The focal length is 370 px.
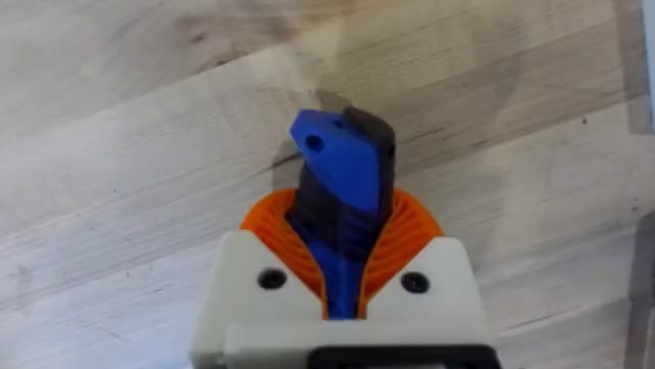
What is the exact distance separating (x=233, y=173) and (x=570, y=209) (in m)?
0.210

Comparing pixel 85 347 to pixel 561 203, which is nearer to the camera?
pixel 561 203

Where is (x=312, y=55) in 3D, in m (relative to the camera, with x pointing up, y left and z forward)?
(0.064, 0.010, 0.194)

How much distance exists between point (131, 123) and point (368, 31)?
5.37 inches

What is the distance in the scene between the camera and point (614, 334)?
281 millimetres

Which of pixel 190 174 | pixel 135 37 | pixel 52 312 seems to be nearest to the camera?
pixel 135 37

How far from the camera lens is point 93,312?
253 mm

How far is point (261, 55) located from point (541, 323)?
0.876 feet

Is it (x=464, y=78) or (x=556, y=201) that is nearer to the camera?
(x=464, y=78)

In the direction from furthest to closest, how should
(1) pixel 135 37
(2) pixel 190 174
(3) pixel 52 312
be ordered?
(3) pixel 52 312 → (2) pixel 190 174 → (1) pixel 135 37

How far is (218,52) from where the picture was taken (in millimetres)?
191

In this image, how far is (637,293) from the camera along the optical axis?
0.876 feet

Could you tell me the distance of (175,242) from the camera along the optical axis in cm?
23.4

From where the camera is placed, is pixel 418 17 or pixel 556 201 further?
pixel 556 201

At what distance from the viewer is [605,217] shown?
240 mm

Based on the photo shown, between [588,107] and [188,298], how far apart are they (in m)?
0.273

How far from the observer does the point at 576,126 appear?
0.705 ft

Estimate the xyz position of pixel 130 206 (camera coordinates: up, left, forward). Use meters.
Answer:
(-0.016, 0.120, 0.223)

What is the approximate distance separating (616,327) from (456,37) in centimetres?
25.1

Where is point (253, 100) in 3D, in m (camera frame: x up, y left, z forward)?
(0.042, 0.042, 0.202)

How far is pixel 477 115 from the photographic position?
0.210 meters

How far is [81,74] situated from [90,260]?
11.7 centimetres

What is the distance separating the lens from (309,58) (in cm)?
19.4
